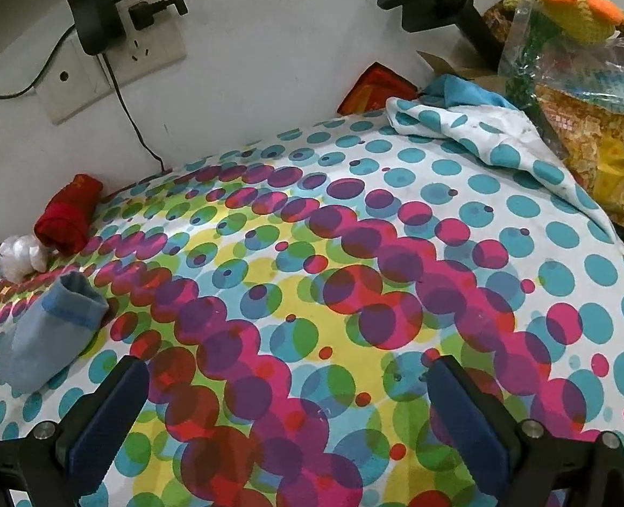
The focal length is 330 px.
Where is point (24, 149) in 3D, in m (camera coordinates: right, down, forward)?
(-0.336, -0.129, 0.267)

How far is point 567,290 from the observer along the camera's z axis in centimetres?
13.7

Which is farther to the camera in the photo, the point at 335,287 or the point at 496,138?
the point at 496,138

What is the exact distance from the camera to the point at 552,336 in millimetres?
123

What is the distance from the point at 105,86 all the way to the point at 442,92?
1.141 ft

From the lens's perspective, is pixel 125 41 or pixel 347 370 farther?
pixel 125 41

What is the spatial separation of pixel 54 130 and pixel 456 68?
46.8 cm

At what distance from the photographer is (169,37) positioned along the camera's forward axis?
246 millimetres

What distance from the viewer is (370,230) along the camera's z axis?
20.2 centimetres

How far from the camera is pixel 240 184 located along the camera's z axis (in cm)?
27.9

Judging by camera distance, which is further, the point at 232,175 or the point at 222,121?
the point at 222,121

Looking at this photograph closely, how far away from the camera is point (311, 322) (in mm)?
163

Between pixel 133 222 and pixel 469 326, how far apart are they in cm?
28.7

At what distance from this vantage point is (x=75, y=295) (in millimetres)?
163

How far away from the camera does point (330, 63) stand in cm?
30.4

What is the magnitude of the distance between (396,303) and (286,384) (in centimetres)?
6.6

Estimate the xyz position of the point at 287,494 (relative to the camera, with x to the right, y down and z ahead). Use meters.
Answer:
(-0.008, 0.094, 0.104)

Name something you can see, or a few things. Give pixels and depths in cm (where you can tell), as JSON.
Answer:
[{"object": "knitted toy", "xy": [583, 21]}, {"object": "black adapter", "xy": [96, 19], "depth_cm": 17.9}, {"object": "cloth", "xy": [344, 275], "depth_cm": 18.1}]
